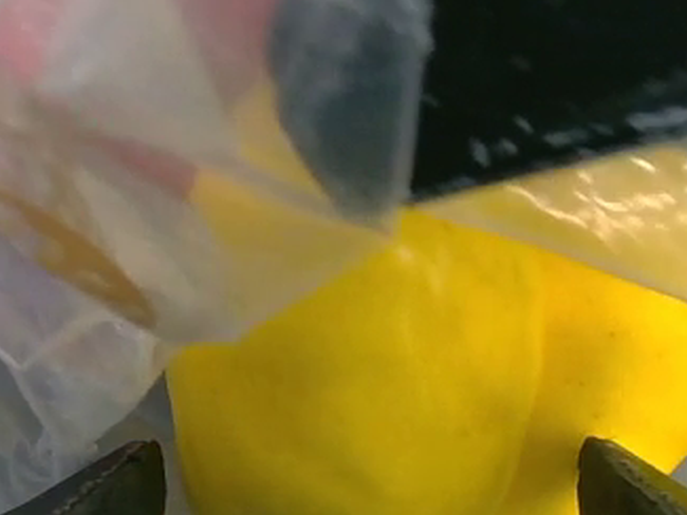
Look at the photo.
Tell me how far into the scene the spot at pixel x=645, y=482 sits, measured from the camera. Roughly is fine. about 12 cm
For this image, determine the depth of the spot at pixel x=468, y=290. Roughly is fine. about 12 cm
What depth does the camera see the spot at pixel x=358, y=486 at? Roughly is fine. about 13 cm
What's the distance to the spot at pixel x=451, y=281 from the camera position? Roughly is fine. about 12 cm
